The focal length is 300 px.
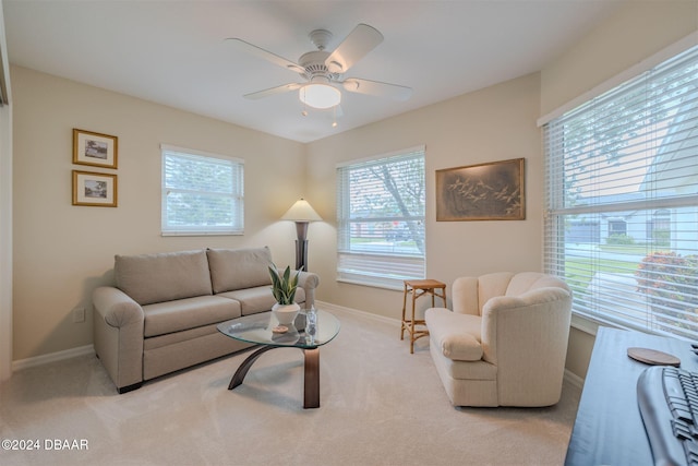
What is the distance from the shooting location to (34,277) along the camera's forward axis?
2.60 meters

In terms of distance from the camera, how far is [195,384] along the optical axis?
2279 mm

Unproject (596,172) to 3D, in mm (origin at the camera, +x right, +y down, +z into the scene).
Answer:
(1771, -430, 2135)

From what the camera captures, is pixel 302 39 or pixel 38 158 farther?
pixel 38 158

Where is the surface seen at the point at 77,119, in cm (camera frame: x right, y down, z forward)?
(-254, -106, 279)

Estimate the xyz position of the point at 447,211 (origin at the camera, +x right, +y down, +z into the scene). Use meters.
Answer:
(1.08, -0.24, 3.25)

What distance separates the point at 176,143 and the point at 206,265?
1459 mm

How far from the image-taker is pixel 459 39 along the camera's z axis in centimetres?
219

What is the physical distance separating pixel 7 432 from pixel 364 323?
116 inches

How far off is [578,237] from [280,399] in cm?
252

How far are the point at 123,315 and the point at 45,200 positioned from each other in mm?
1484

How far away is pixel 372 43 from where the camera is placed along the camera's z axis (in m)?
1.70

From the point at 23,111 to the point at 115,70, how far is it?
837 millimetres

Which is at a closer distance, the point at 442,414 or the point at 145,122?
the point at 442,414

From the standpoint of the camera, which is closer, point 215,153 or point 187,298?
point 187,298

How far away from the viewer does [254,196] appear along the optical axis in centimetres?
415

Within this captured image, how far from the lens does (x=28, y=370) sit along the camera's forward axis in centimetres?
250

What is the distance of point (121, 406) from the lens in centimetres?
199

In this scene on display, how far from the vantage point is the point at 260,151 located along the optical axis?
422 cm

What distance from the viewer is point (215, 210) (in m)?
3.79

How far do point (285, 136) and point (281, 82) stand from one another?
1726 millimetres

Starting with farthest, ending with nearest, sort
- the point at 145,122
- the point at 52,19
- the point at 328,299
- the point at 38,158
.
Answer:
the point at 328,299, the point at 145,122, the point at 38,158, the point at 52,19

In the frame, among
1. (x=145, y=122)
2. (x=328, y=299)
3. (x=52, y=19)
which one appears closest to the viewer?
(x=52, y=19)
